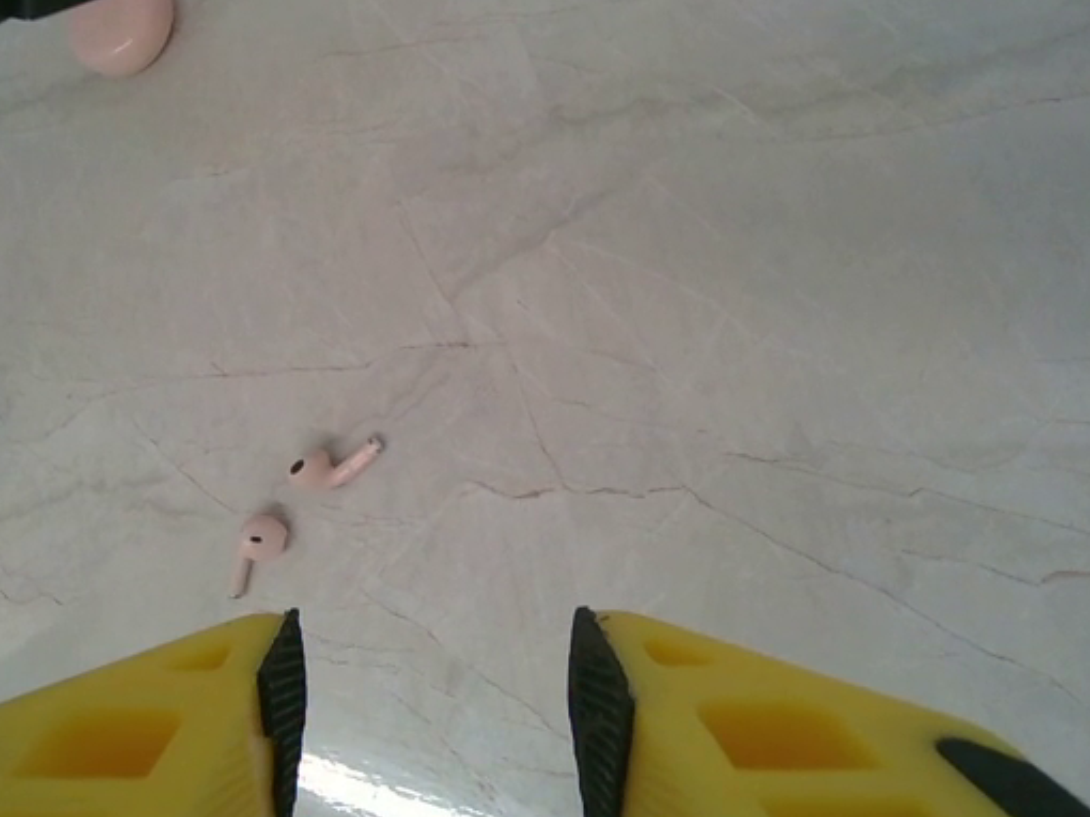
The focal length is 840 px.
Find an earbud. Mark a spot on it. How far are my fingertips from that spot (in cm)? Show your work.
Where the fingertips would meet: pixel (435, 655), depth ≈ 9.3 cm
Earbud: pixel (310, 473), depth ≈ 28.3 cm
Ahead = object depth − fingertip depth = 28.3 − 9.3 = 19.0 cm
Right of the fingertips ≈ -3.9 cm
Down from the fingertips ≈ 1.0 cm
Total distance = √(ahead² + right² + down²) = √(19.0² + (-3.9)² + 1.0²) = 19.4 cm
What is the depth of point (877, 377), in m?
0.234
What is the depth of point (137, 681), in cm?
7.3
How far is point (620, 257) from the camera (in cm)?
26.7
